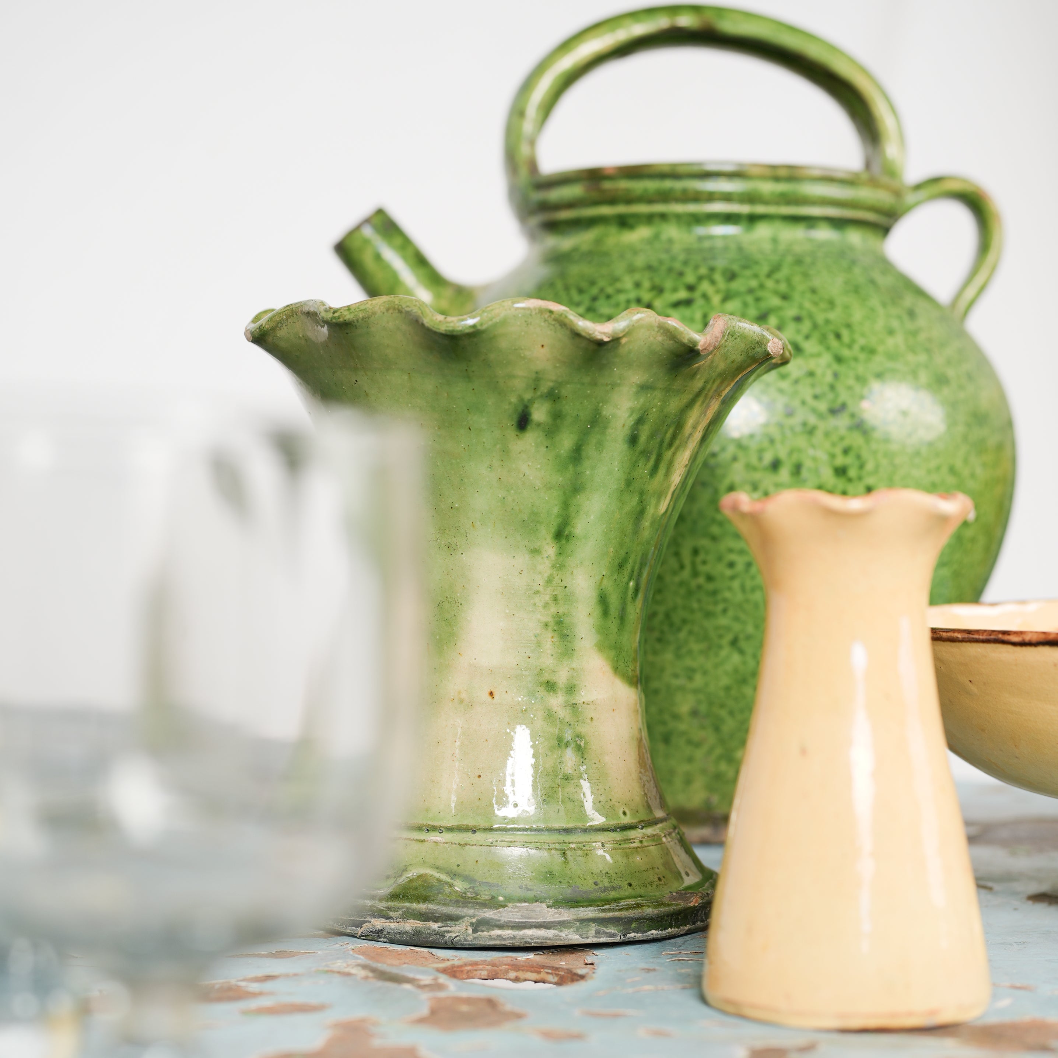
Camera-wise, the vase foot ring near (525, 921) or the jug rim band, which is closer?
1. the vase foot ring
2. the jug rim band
1

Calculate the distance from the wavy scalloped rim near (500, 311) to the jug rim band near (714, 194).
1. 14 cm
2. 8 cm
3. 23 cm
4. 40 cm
3

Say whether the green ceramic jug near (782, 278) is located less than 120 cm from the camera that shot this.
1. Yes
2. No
1

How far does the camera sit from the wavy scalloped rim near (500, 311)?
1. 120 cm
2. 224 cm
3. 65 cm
3

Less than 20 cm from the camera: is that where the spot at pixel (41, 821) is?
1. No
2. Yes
1

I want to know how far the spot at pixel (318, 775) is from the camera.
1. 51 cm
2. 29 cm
1

